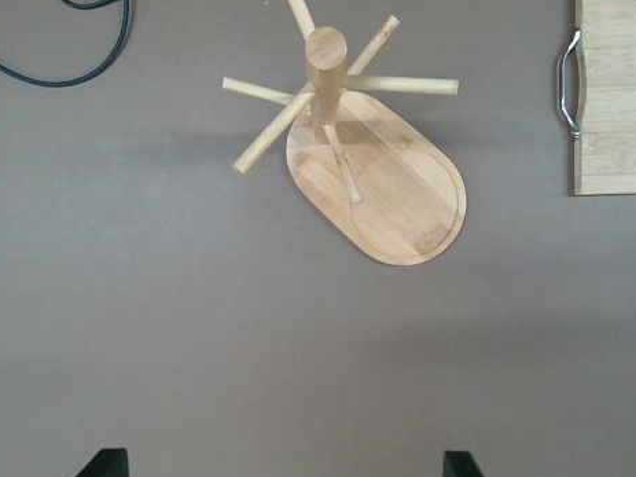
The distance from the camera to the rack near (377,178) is 23.4 inches.
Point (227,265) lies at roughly 23.9 inches from the camera.
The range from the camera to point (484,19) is 23.6 inches.
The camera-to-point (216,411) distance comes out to 24.0 inches.
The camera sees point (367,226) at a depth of 23.4 inches.
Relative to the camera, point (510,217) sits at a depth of 23.8 inches.
